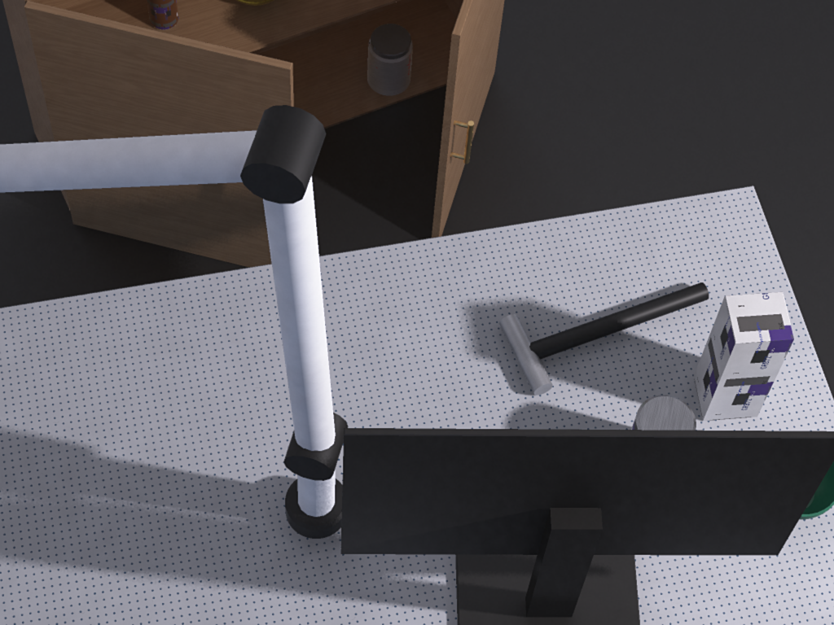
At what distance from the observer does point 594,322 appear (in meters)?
2.313

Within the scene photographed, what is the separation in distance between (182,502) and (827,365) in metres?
1.544

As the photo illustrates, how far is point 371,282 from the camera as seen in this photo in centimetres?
235.7

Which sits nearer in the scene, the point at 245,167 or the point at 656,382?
the point at 245,167

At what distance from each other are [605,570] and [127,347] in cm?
67.6

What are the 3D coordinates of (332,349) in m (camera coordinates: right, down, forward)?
(-0.110, 0.048, 2.303)

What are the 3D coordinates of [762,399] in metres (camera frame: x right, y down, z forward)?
(0.438, 0.111, 2.239)

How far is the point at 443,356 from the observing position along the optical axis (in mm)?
2306

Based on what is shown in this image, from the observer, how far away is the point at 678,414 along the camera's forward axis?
2.155 m

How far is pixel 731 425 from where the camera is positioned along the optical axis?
89.57 inches

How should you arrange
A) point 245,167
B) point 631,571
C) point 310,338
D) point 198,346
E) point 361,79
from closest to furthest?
1. point 245,167
2. point 310,338
3. point 631,571
4. point 198,346
5. point 361,79

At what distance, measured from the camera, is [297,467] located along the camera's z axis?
79.23 inches

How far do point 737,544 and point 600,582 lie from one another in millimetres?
213

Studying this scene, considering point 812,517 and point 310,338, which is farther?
point 812,517

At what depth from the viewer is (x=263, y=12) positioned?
127.79 inches

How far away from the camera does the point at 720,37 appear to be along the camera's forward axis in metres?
3.683

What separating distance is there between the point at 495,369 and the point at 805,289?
1.266 m
